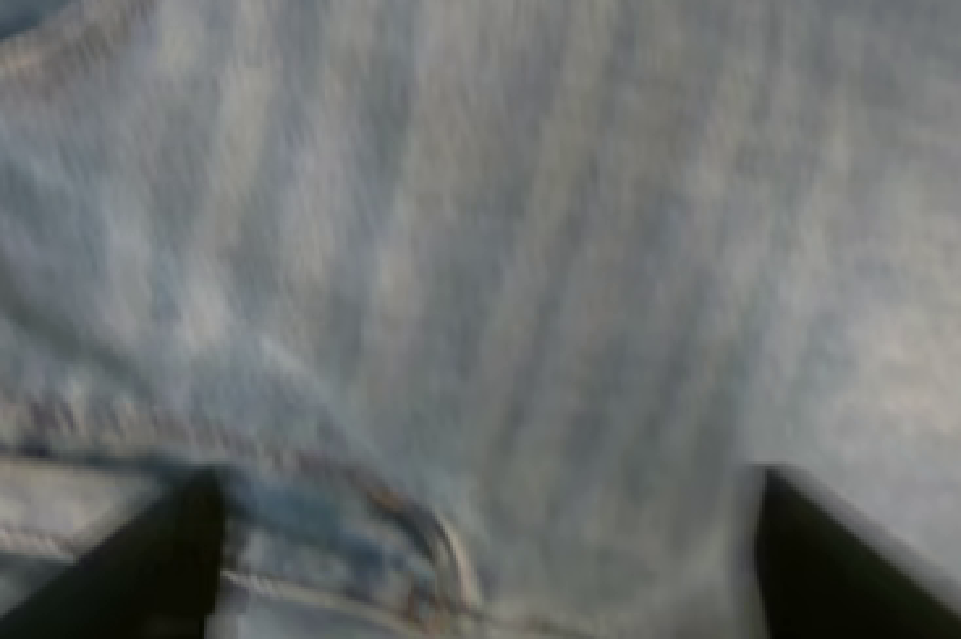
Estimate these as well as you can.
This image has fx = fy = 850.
would 7 cm of forward travel leave the gripper short of the jeans @ (x=449, y=129)
Yes or no?
Yes
Compute the lateral displacement of the jeans @ (x=449, y=129) from the center of the fingertips.
1.0 cm left
